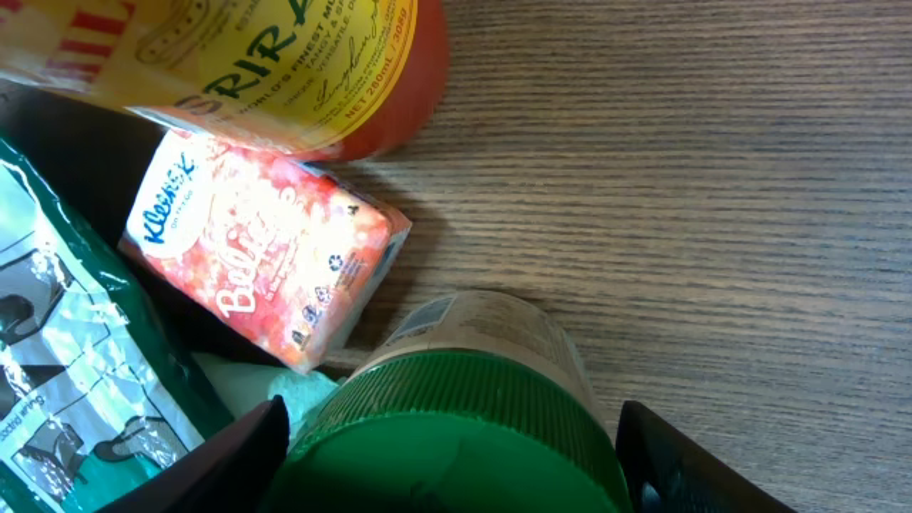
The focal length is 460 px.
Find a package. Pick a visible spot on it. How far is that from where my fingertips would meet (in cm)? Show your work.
Where the fingertips would meet: pixel (450, 424), depth ≈ 9.5 cm
Package: pixel (261, 237), depth ≈ 13.3 cm
Ahead = object depth − fingertip depth = 13.3 − 9.5 = 3.8 cm
Right of the fingertips ≈ -5.5 cm
Down from the fingertips ≈ -4.0 cm
Straight-line distance = √(ahead² + right² + down²) = √(3.8² + (-5.5)² + (-4.0)²) = 7.8 cm
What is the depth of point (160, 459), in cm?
12.6
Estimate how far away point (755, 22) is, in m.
0.124
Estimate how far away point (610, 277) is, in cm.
14.2
